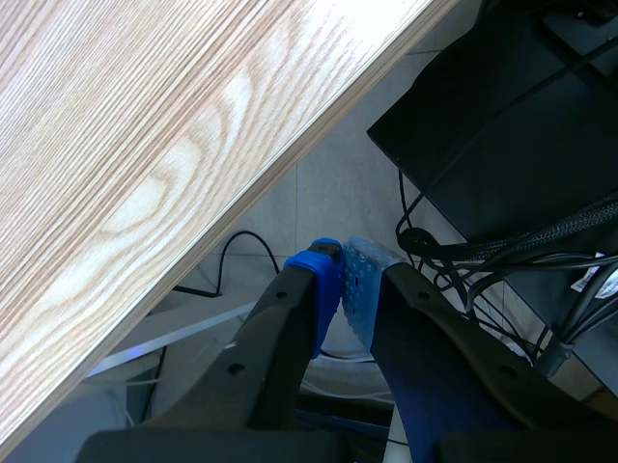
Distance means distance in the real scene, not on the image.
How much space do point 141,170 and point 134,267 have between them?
0.130 feet

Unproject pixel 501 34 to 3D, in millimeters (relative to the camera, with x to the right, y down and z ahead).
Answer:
(152, -165, 303)

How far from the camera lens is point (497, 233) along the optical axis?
0.312m

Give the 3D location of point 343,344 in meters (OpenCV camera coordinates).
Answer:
(0.075, 0.258, 0.923)

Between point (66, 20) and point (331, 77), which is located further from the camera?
point (66, 20)

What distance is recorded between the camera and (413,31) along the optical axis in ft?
0.404

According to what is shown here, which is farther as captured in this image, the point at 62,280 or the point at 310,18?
the point at 62,280

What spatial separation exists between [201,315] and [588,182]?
453 mm

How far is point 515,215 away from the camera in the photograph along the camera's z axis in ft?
1.006

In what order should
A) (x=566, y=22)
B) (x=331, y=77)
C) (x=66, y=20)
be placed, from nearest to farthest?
(x=331, y=77), (x=66, y=20), (x=566, y=22)

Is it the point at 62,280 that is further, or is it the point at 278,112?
the point at 62,280

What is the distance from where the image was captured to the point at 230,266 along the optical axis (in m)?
1.035

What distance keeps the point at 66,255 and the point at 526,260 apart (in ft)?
1.004

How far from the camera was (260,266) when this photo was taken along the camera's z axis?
1.010 m

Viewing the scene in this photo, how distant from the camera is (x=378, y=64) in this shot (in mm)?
126

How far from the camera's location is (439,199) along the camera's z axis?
32.7 cm

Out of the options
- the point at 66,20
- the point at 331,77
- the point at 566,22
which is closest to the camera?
the point at 331,77

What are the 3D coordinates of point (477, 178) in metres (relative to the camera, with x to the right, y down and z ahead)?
(0.137, -0.050, 0.314)

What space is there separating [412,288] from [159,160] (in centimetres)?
11.1

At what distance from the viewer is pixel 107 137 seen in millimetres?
155

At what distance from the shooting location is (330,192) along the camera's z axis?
0.939 metres

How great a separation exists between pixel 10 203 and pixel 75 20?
8.7 centimetres

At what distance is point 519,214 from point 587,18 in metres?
0.155
